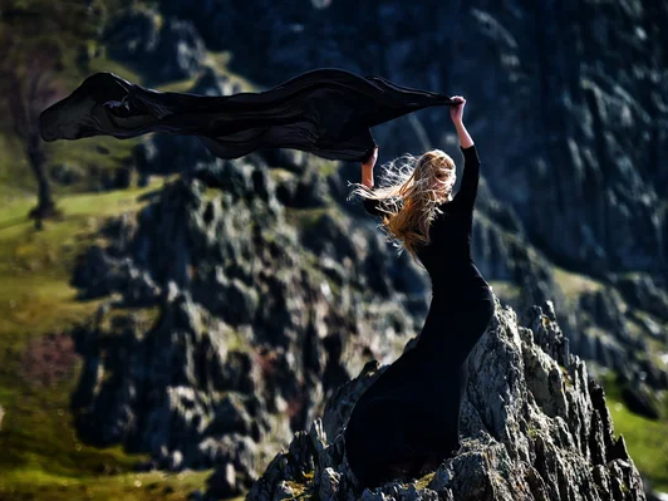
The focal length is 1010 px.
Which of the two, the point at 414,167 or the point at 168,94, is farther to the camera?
the point at 168,94

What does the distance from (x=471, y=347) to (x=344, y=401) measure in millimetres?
12221

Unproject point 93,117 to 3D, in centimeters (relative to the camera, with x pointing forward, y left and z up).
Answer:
(2403, 571, 316)

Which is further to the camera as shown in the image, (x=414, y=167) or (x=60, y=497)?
(x=60, y=497)

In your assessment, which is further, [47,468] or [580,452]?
[47,468]

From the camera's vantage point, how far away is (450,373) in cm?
1938

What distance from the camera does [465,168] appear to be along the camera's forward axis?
18894 mm

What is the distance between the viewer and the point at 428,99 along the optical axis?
2072cm

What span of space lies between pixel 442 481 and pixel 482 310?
3.41 m

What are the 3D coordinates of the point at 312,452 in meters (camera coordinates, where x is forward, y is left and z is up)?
(28.39, 0.62, -5.68)

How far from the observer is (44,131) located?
2464 centimetres

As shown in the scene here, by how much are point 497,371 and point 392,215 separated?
7.19 metres

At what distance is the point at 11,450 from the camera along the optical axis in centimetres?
7994

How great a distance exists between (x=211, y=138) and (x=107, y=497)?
5421 centimetres

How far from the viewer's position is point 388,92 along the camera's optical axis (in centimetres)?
2137

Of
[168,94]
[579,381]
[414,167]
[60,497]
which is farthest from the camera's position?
[60,497]

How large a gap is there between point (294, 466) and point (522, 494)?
30.2ft

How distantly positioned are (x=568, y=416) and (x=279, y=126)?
34.4 feet

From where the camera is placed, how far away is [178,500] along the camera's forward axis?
71931mm

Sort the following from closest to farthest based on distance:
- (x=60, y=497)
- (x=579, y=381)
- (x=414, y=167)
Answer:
(x=414, y=167), (x=579, y=381), (x=60, y=497)

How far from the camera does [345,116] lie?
22218 millimetres

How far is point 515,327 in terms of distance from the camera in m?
26.1

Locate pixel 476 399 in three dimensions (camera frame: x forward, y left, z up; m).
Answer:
(24.03, -3.39, -3.55)
